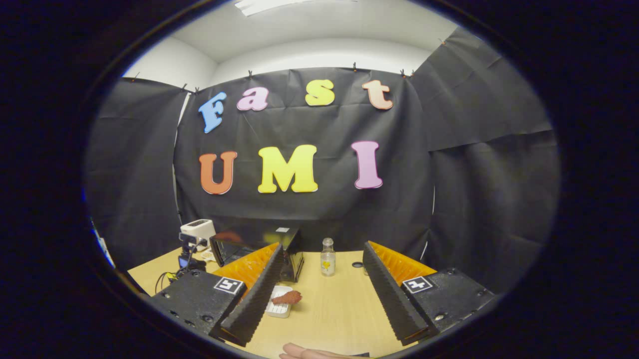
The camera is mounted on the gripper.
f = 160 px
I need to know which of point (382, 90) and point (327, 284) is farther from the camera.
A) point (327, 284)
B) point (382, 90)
B
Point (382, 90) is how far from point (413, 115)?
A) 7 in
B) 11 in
B
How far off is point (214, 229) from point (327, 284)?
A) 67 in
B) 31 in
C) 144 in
B
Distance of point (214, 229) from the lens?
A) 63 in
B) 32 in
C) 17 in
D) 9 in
B
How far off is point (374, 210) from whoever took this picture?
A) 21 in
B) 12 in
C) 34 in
C
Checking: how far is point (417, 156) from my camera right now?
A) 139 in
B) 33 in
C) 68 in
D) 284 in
B
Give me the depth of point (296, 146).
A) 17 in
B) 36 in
B
